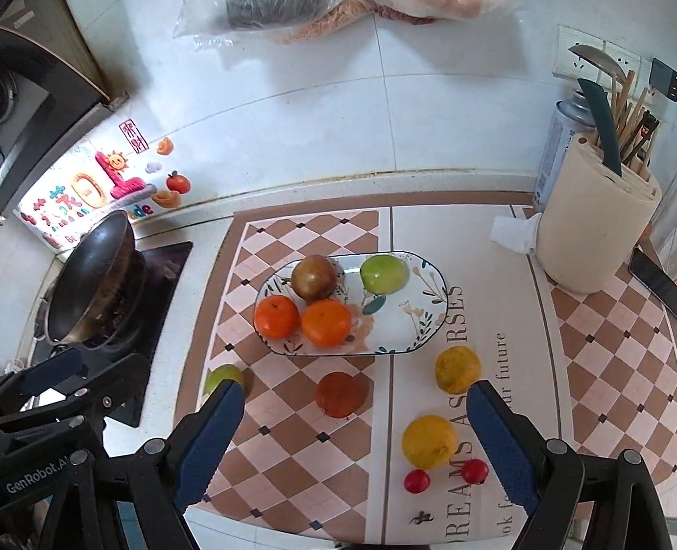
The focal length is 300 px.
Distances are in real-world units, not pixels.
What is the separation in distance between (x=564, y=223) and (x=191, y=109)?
606 millimetres

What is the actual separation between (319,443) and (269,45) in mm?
552

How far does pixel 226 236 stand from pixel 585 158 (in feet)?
2.066

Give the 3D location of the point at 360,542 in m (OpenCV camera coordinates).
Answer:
(0.021, 0.317, 0.255)

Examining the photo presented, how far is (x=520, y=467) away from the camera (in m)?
0.061

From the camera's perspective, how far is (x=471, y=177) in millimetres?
500

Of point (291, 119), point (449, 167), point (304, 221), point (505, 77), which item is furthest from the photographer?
point (304, 221)

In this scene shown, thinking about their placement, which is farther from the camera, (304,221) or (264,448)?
(304,221)

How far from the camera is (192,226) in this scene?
657mm

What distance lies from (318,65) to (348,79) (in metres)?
0.050

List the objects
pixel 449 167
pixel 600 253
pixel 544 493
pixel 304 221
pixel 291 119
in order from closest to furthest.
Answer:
pixel 544 493 < pixel 600 253 < pixel 291 119 < pixel 449 167 < pixel 304 221

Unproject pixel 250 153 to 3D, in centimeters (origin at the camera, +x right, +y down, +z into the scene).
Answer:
(-16.4, -22.6, 51.2)

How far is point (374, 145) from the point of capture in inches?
19.05

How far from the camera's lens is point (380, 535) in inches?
10.07

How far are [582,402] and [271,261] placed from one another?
54.2cm

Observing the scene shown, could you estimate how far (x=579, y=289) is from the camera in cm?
35.2

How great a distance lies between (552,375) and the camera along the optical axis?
313mm

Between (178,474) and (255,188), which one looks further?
(255,188)

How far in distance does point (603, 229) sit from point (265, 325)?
464mm

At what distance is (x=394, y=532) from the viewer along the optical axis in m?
0.255

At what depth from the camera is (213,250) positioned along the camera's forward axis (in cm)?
58.6

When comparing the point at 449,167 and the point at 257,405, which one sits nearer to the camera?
the point at 257,405

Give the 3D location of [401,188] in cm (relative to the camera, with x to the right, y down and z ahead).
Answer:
(11.6, -16.3, 54.5)
